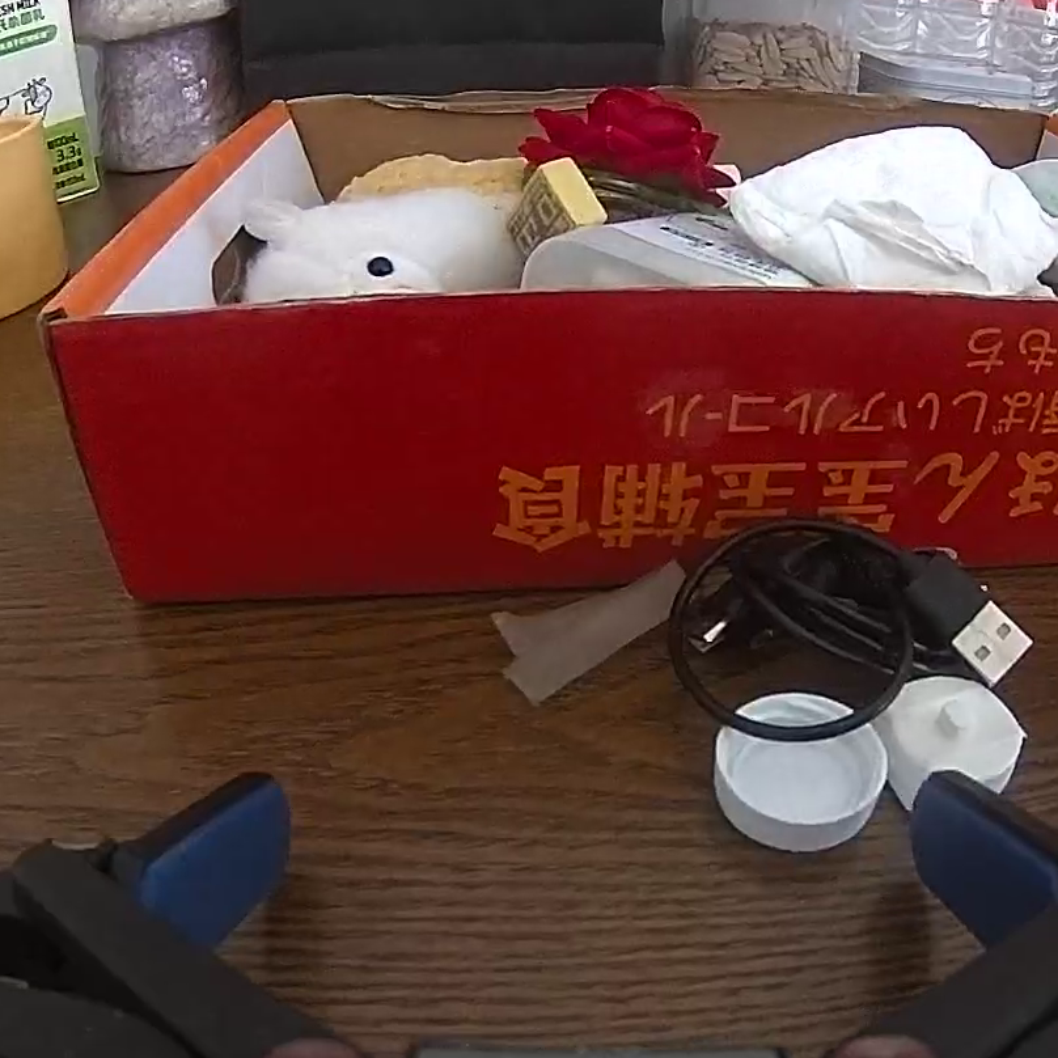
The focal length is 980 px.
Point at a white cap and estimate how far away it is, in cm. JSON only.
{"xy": [799, 783], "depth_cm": 15.9}
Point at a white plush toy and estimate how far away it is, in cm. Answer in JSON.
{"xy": [397, 249], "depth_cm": 24.1}
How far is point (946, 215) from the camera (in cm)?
25.6
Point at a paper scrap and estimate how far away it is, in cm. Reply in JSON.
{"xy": [576, 640], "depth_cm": 19.3}
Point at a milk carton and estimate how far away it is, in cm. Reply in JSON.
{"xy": [13, 20], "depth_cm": 43.2}
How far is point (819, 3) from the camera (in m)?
0.522
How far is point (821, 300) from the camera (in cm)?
17.3
